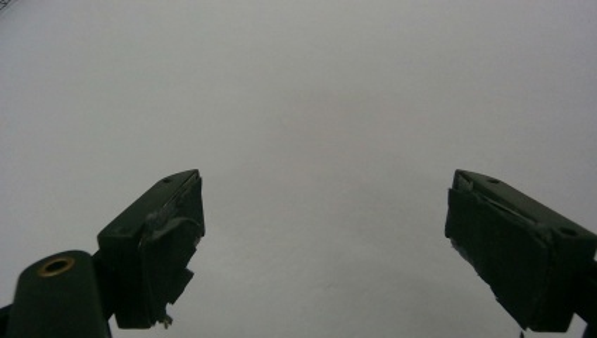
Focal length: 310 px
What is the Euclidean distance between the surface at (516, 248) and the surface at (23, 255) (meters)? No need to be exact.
The distance is about 0.26 m.

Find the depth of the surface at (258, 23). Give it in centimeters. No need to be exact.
It's roughly 26 cm from the lens.

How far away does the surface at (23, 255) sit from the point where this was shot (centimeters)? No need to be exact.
19 cm from the camera.

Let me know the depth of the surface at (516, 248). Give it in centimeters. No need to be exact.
Looks like 7 cm.

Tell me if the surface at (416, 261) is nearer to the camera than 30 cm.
Yes

